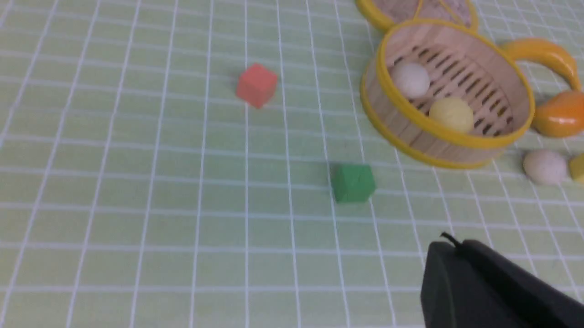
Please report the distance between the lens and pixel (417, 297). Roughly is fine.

0.44 m.

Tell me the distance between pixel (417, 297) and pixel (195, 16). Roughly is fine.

0.48 m.

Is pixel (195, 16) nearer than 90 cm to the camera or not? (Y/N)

Y.

